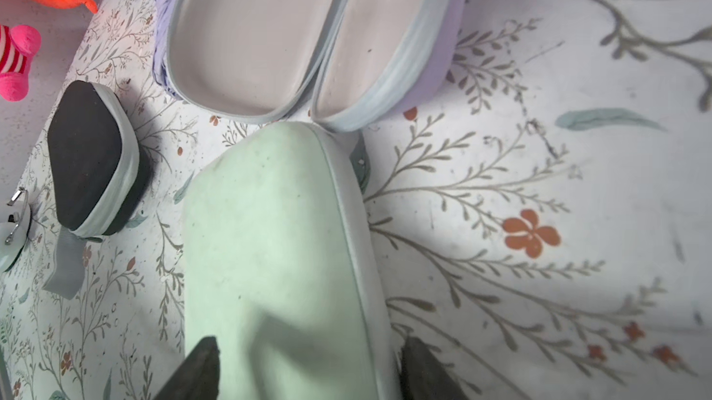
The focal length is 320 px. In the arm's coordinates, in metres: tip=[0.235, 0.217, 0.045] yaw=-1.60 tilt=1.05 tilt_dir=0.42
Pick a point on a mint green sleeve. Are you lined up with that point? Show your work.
Mint green sleeve: at (281, 267)
Going straight down, the gripper lands at: (311, 358)
Offset right in the picture: about -0.003 m
Offset up in the picture: about 0.023 m
Picture right, in the arm's axes = (cos(yaw), sin(yaw)) = (cos(-1.60), sin(-1.60)) = (-0.029, -1.000)
Picture up, in the arm's axes = (-sin(yaw), cos(yaw)) = (1.000, -0.029)
Move = offset right * picture right + offset up * picture up = -0.003 * (-0.029, -1.000) + 0.023 * (1.000, -0.029) = (0.023, 0.002) m
New position = tip + move = (0.235, 0.217) + (0.023, 0.002) = (0.258, 0.219) m
Distance to move = sqrt(0.023^2 + 0.002^2) = 0.023 m
Lined up (within 0.02 m)? 0.023 >= 0.02, so no
